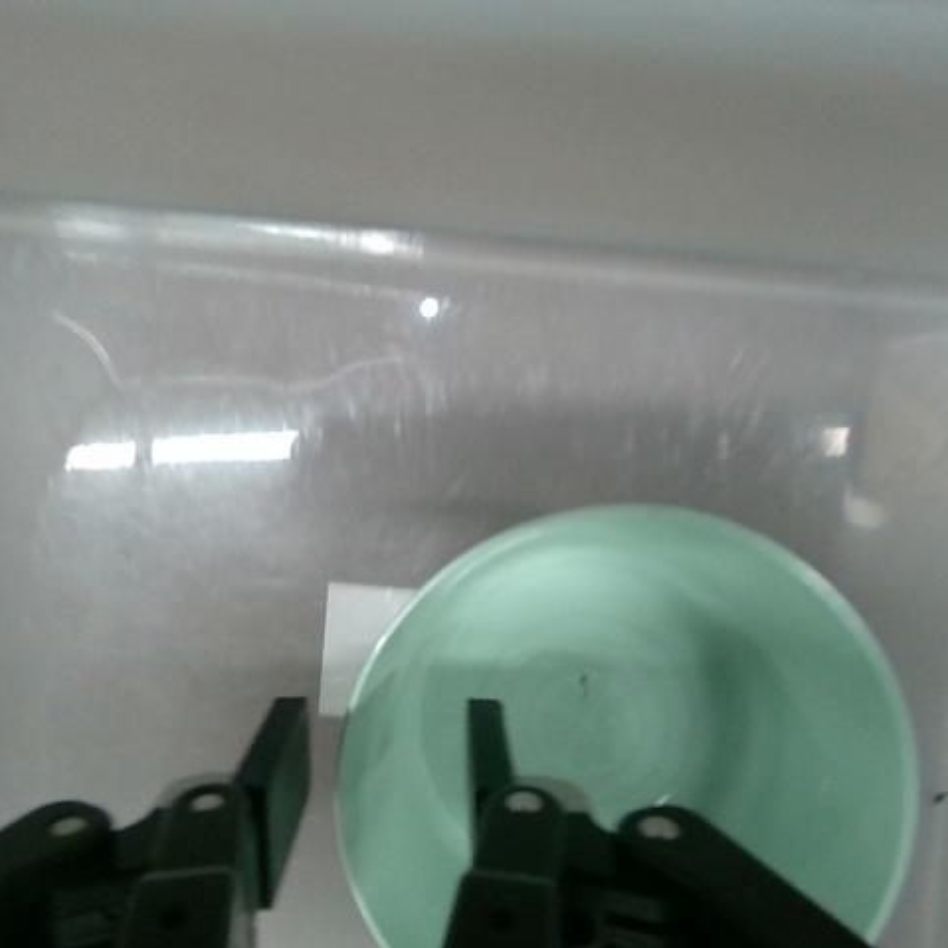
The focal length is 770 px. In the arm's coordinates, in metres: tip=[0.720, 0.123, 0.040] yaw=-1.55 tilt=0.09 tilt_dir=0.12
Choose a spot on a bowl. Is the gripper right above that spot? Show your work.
Bowl: at (646, 733)
Spot straight below the gripper: (392, 730)
Error right in the picture ≈ 0.068 m
Error up in the picture ≈ -0.005 m
Picture right, in the arm's axes = (cos(yaw), sin(yaw)) = (cos(-1.55), sin(-1.55)) = (0.021, -1.000)
Picture up, in the arm's axes = (-sin(yaw), cos(yaw)) = (1.000, 0.021)
Move = error right · picture right + error up · picture up = 0.068 · (0.021, -1.000) + (-0.005) · (1.000, 0.021) = (-0.004, -0.068) m
Goal = tip + move = (0.720, 0.123) + (-0.004, -0.068) = (0.716, 0.055) m
Length of the move = √((-0.004)² + (-0.068)²) = 0.068 m
Lined up (within 0.02 m)? 0.068 ≥ 0.02, so no
